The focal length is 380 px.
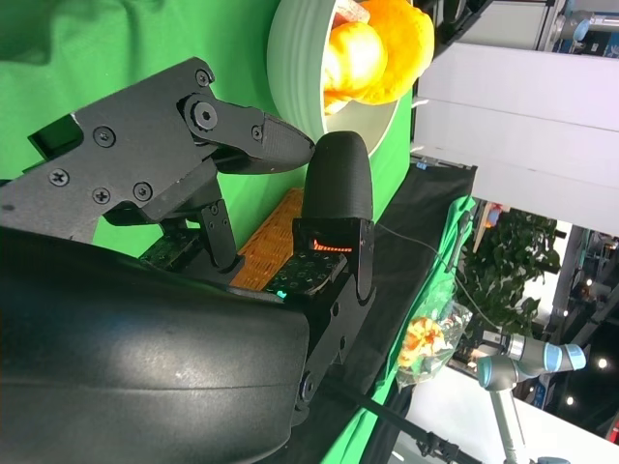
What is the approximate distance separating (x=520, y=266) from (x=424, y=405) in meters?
3.027

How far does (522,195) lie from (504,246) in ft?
6.434

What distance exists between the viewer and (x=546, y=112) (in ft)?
6.525

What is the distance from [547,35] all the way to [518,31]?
0.144 metres

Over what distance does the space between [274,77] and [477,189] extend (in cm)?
251.3

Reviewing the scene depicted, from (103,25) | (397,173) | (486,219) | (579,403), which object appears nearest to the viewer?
(103,25)

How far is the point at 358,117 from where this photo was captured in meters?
0.473

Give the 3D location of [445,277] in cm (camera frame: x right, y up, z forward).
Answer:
(39.1, -14.1, 112.8)

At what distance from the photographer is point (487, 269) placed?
13.724 feet

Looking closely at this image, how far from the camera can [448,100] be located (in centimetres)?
222.1

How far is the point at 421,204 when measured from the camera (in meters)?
1.183

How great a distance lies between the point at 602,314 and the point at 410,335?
641.8 cm

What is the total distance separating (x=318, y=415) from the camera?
833mm

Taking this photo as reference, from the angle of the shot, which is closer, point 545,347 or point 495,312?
point 545,347

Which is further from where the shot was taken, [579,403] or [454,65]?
[579,403]

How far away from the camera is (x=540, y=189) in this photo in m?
2.325

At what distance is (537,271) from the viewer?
422.6 cm

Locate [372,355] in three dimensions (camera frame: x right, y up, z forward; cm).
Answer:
(13.9, -30.2, 91.2)

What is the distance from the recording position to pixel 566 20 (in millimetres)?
2143

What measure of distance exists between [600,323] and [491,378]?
5.739 metres

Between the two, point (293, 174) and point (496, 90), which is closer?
point (293, 174)

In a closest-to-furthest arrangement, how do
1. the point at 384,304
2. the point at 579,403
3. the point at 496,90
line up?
1. the point at 384,304
2. the point at 496,90
3. the point at 579,403

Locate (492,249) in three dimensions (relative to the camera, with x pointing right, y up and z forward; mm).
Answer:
(1975, -209, 4162)
